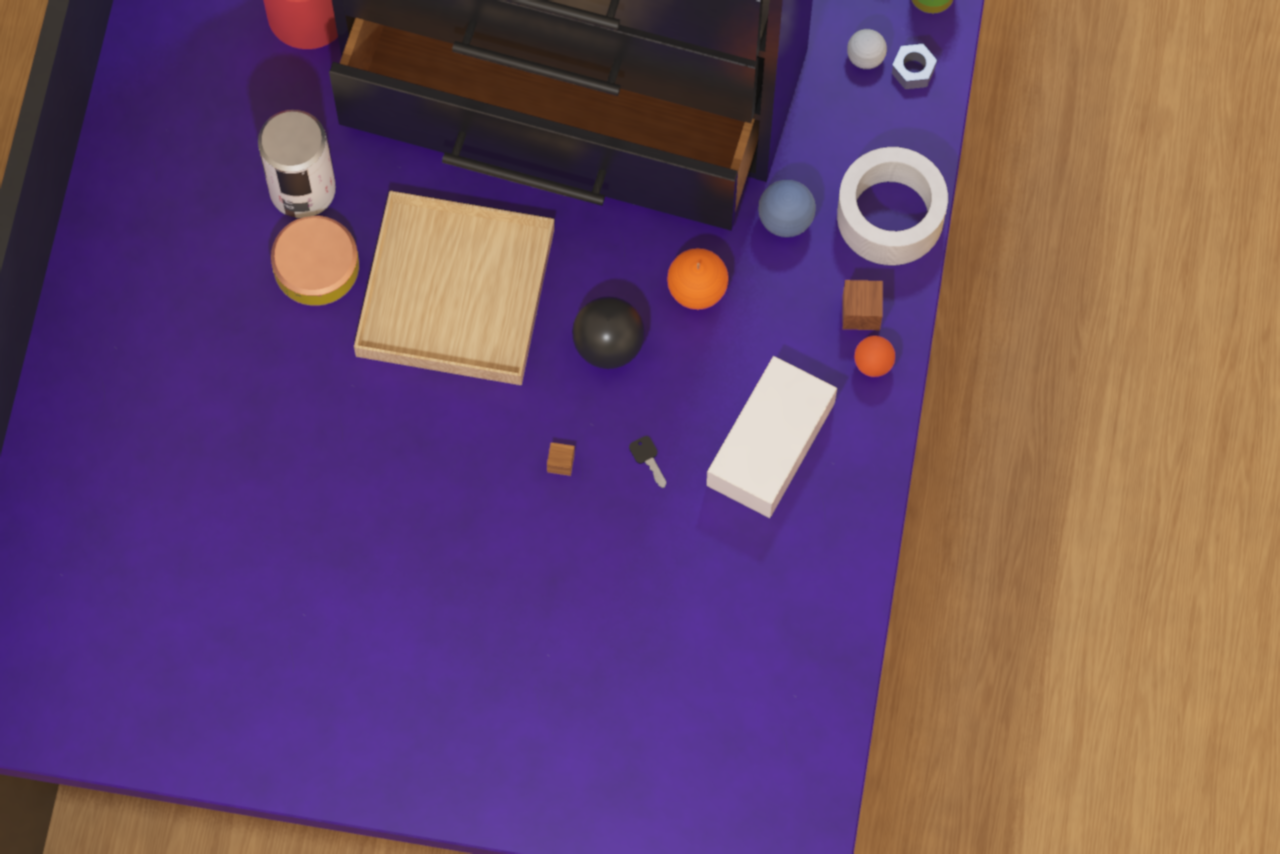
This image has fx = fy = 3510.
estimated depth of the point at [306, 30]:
12 feet
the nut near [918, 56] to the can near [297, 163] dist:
2 feet
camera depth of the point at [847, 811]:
11 feet
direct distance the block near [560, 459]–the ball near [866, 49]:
2 feet
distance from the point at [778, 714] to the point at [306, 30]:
3 feet
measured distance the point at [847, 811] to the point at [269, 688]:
2 feet
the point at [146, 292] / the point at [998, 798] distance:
4 feet
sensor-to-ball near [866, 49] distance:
12 feet
